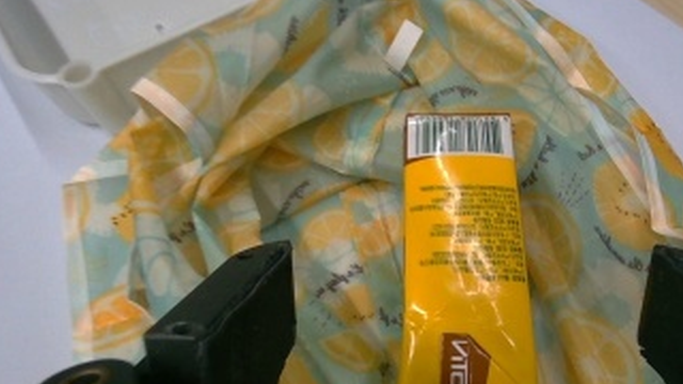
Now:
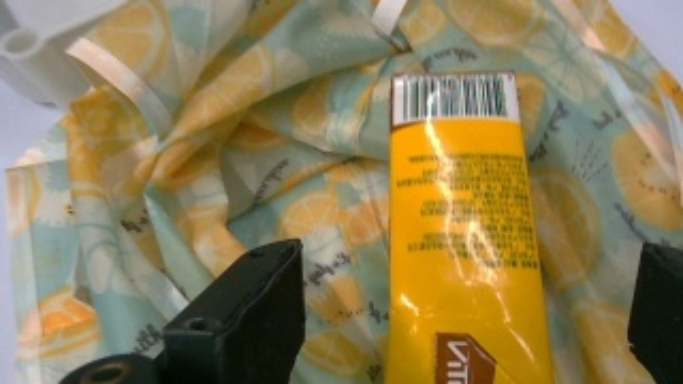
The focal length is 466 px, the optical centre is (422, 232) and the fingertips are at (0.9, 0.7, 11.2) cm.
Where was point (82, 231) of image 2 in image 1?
[142, 243]
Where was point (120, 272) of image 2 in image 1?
[176, 277]
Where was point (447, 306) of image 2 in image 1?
[451, 311]
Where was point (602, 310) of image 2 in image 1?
[582, 318]
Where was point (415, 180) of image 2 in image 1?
[425, 206]
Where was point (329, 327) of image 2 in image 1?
[347, 328]
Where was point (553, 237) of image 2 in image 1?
[541, 254]
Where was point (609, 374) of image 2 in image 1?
[586, 373]
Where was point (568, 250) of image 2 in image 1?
[554, 266]
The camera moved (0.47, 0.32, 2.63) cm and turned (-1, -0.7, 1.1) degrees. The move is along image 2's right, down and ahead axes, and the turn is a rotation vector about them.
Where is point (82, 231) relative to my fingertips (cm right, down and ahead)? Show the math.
In image 1: (142, 243)
Lens distortion: small
With the camera's turn undone = (142, 243) rotated by (1, 0.7, -1.1) degrees = (150, 240)
Shift in x = 150 - 82 = 68 px
Pixels from centre = 150 - 422 = -272 px
Depth = (focal length * move right - pixels from centre * move ahead) / shift = (466 * 0.47 - (-272) * 2.63) / 68 = (219.02 - (-715.36)) / 68 = 934.38 / 68 = 13.7 cm
Right of the camera = (x - centre x) * depth / focal length = (82 - 422) * 13.7 / 466 = -10.0 cm
Down from the camera = (y - centre y) * depth / focal length = (231 - 232) * 13.7 / 466 = 0.0 cm
Offset = (right, down, depth) - fingertips = (-10.0, 0.0, 13.7) - (0.9, 0.7, 11.2) = (-10.9, -0.7, 2.5) cm
Between the fingers? no
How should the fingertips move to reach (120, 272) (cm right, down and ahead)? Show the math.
In image 1: (176, 277)
Lens distortion: small
With the camera's turn undone = (176, 277) rotated by (1, 0.7, -1.1) degrees = (184, 273)
Shift in x = 184 - 120 = 64 px
Pixels from centre = 184 - 422 = -238 px
Depth = (focal length * move right - pixels from centre * move ahead) / shift = (466 * 0.47 - (-238) * 2.63) / 64 = (219.02 - (-625.94)) / 64 = 844.96 / 64 = 13.2 cm
Right of the camera = (x - centre x) * depth / focal length = (120 - 422) * 13.2 / 466 = -8.6 cm
Down from the camera = (y - centre y) * depth / focal length = (272 - 232) * 13.2 / 466 = 1.1 cm
Offset = (right, down, depth) - fingertips = (-8.6, 1.1, 13.2) - (0.9, 0.7, 11.2) = (-9.5, 0.4, 2.0) cm
Between the fingers? no
